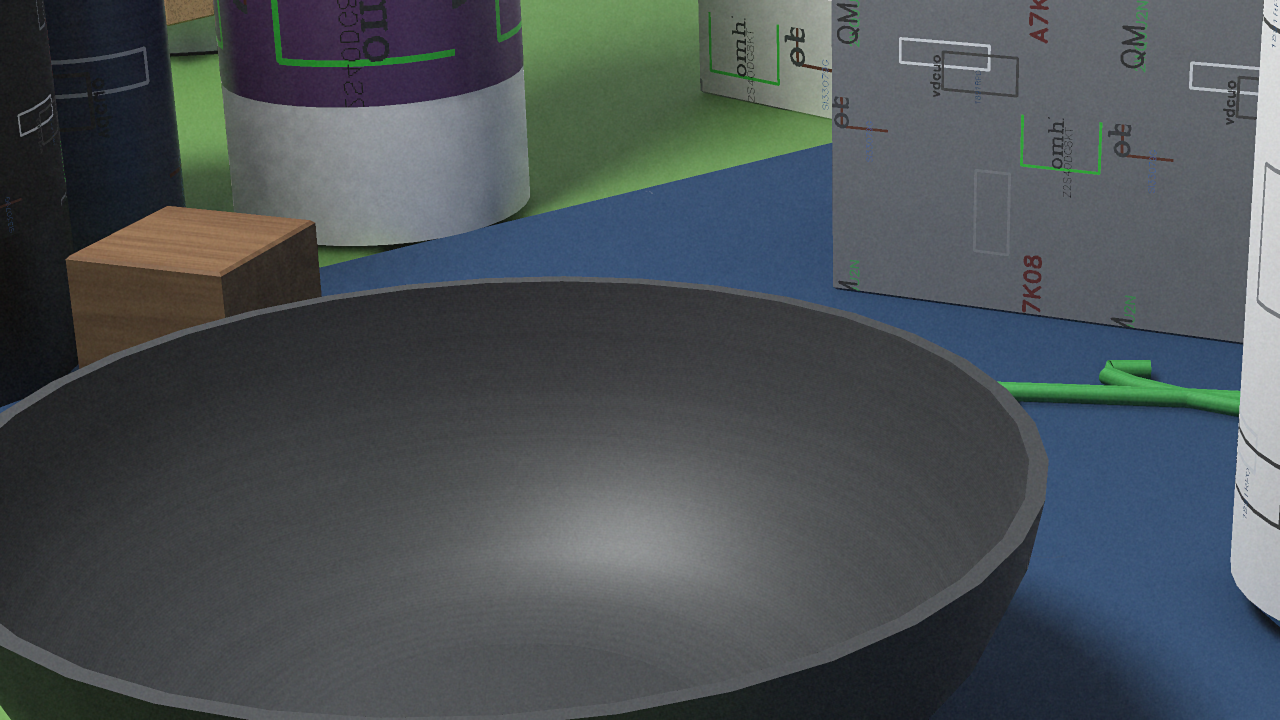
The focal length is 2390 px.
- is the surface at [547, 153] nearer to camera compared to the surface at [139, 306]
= no
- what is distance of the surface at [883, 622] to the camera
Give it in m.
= 0.407
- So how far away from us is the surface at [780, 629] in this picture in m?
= 0.424
